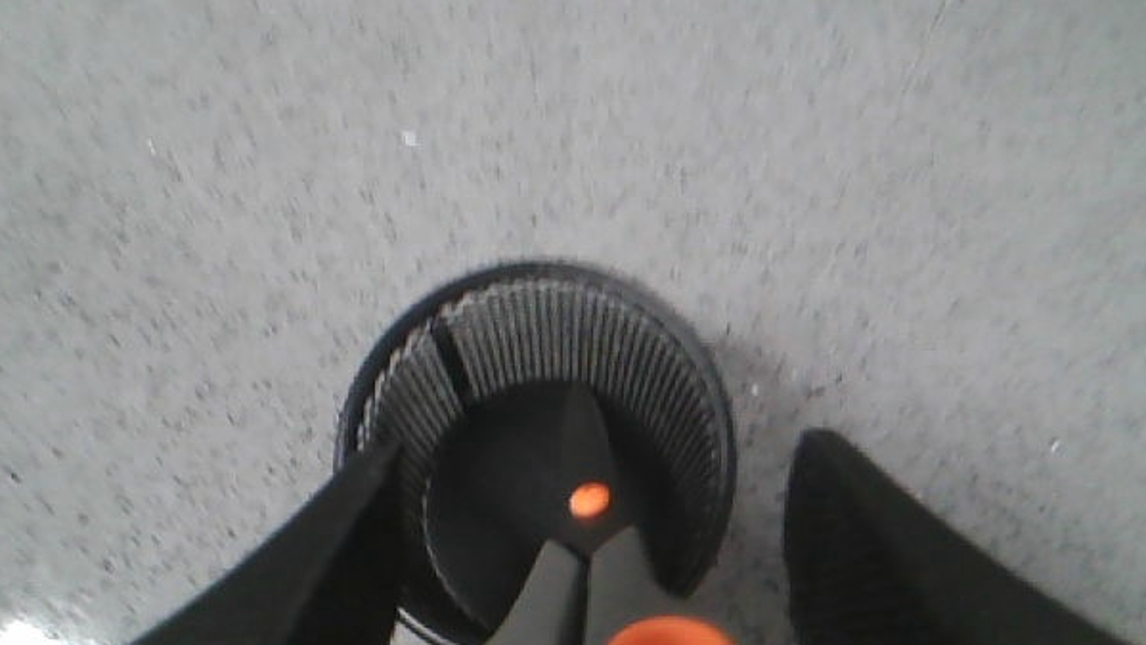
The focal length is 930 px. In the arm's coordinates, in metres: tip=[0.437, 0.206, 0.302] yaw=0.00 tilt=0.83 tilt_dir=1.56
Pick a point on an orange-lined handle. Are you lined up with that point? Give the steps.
Orange-lined handle: pixel (666, 642)
Going straight down, the gripper lands at: (604, 555)
Offset right in the image: about 0.009 m
Offset up in the image: about -0.014 m
Image right, in the arm's axes = (cos(yaw), sin(yaw)) = (cos(0.00), sin(0.00)) = (1.000, 0.000)
Image up, in the arm's axes = (-sin(yaw), cos(yaw)) = (0.000, 1.000)
Move = offset right * image right + offset up * image up = 0.009 * (1.000, 0.000) + (-0.014) * (0.000, 1.000) = (0.009, -0.014) m
Goal = tip + move = (0.437, 0.206) + (0.009, -0.014) = (0.446, 0.192) m
Distance to move = sqrt(0.009^2 + (-0.014)^2) = 0.017 m
Lined up (within 0.02 m)? 0.017 < 0.02, so yes
